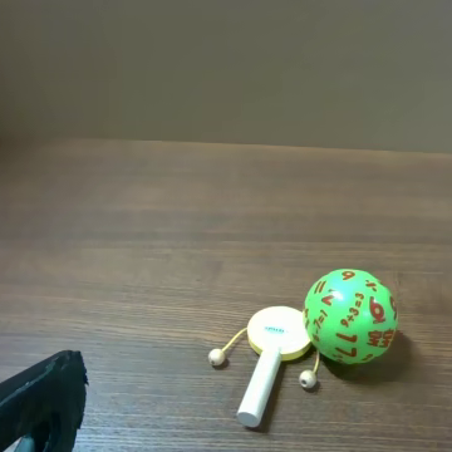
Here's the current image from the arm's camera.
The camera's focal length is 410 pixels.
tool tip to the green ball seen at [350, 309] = 17.4 centimeters.
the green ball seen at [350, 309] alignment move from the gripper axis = Right by 4.4 centimeters, down by 9.1 centimeters.
